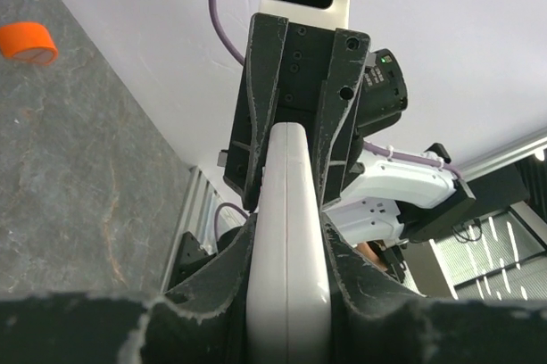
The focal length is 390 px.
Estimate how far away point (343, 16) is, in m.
0.25
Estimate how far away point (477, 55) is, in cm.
75.2
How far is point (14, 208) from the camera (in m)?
0.37
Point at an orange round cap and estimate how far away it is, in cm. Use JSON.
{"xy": [23, 37], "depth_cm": 44.5}
